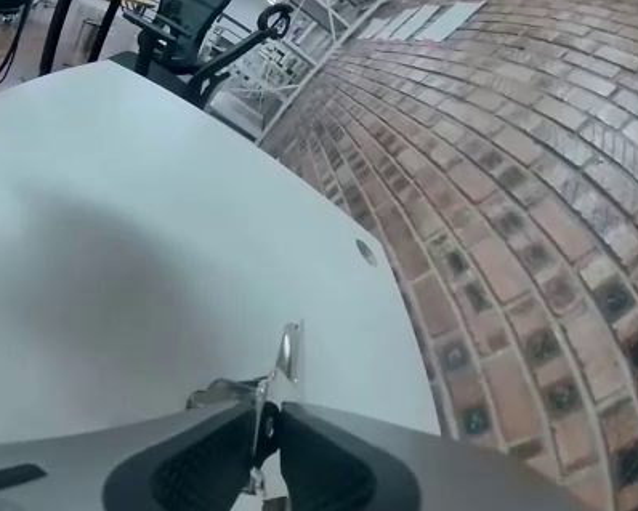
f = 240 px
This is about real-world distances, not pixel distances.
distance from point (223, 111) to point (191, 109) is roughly 219 cm
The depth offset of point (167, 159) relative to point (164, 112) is -4 cm.
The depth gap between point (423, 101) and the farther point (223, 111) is 135 cm.
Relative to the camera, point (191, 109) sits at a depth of 29 cm.
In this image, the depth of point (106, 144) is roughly 15 cm.
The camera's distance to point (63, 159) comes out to 12 cm.
